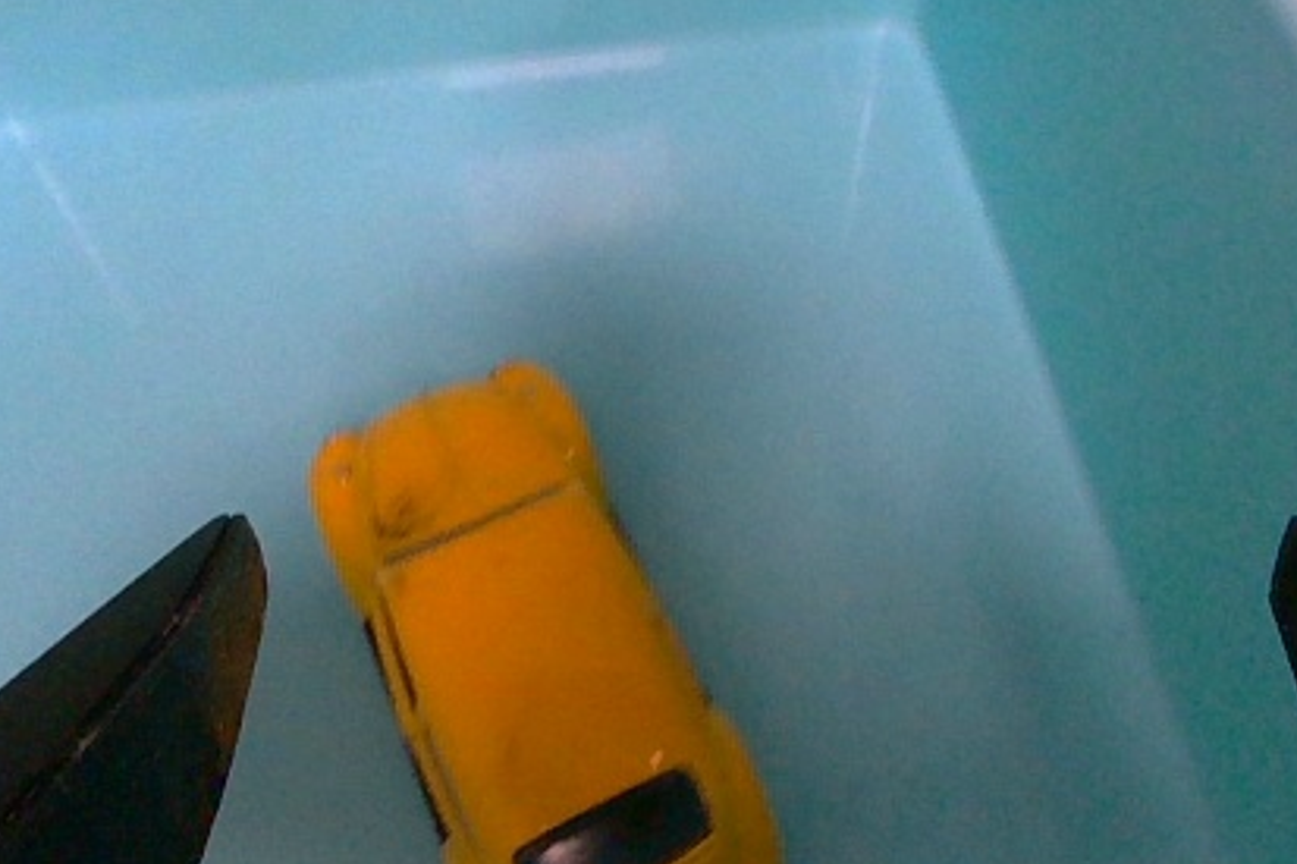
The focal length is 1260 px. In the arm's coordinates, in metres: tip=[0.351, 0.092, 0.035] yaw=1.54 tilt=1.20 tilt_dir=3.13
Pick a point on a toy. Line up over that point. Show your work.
Toy: pixel (548, 686)
Where the gripper would land: (717, 814)
Offset right in the image ≈ -0.024 m
Offset up in the image ≈ 0.016 m
Image right, in the arm's axes = (cos(yaw), sin(yaw)) = (cos(1.54), sin(1.54)) = (0.031, 1.000)
Image up, in the arm's axes = (-sin(yaw), cos(yaw)) = (-1.000, 0.031)
Move = offset right · image right + offset up · image up = -0.024 · (0.031, 1.000) + 0.016 · (-1.000, 0.031) = (-0.017, -0.024) m
Goal = tip + move = (0.351, 0.092) + (-0.017, -0.024) = (0.334, 0.068) m
Length of the move = √((-0.017)² + (-0.024)²) = 0.029 m
Lined up before the move (within 0.02 m)? 0.029 ≥ 0.02, so no
